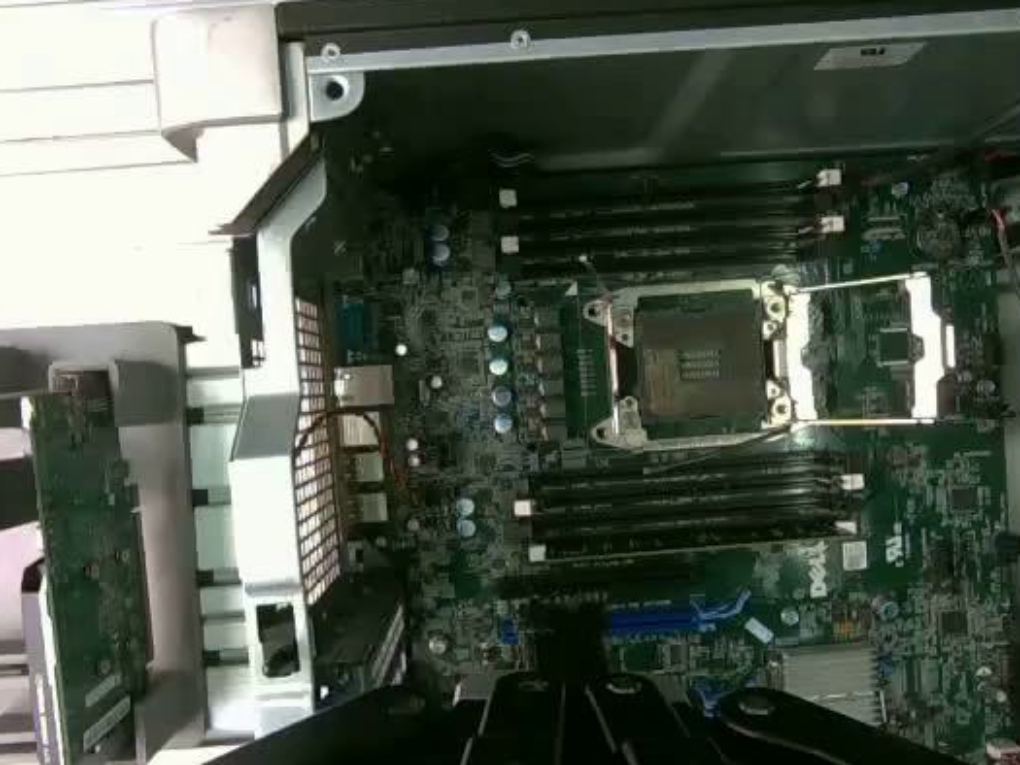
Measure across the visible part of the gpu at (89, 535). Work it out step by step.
Physical size ≈ 16.2 cm
Opposite edges: (75, 375), (110, 758)
Apparent size = √((110 - 75)² + (758 - 375)²) = 385 px
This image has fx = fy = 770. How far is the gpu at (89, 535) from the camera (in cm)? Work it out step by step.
Distance from the camera = focal length · physical size / apparent size = 770 · 16.2 / 385 = 32.4 cm
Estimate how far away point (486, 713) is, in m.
0.100
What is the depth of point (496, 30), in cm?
20.2
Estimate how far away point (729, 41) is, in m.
0.207
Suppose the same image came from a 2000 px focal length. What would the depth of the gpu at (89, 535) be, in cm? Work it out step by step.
Distance from the camera = focal length · physical size / apparent size = 2000 · 16.2 / 385 = 84.2 cm
